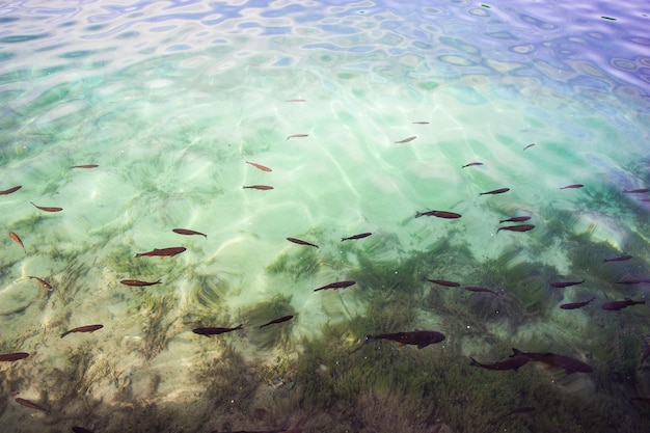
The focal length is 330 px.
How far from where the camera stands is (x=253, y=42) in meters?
8.20

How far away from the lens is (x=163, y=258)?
3.50m

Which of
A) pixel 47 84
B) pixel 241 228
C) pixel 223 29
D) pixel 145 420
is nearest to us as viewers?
pixel 145 420

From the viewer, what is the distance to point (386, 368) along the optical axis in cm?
270

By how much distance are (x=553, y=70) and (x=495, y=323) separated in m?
6.79

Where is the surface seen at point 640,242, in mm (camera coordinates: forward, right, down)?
(3885, 3750, 309)

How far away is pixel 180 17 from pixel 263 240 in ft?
29.2

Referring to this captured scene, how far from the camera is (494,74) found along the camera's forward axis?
22.9 feet

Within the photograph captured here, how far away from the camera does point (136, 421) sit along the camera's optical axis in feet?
7.77

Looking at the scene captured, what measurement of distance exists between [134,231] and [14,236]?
1.19 m

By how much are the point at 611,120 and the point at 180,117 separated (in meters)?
7.57

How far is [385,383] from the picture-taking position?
261 centimetres

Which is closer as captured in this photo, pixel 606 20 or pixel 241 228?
pixel 241 228

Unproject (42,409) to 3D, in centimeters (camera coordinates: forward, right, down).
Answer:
(240, -208, 142)

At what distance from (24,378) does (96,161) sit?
10.1 ft

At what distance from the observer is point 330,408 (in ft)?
8.13

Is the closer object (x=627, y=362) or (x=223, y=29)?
(x=627, y=362)

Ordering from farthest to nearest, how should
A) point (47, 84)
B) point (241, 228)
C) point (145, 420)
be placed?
point (47, 84) > point (241, 228) > point (145, 420)

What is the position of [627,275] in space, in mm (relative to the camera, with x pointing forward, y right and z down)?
(3463, 3210, 628)

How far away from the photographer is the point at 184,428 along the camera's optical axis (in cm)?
234

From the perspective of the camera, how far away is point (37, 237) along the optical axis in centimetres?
367

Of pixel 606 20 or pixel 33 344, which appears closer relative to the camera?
pixel 33 344

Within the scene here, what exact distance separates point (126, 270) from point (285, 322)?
1785mm
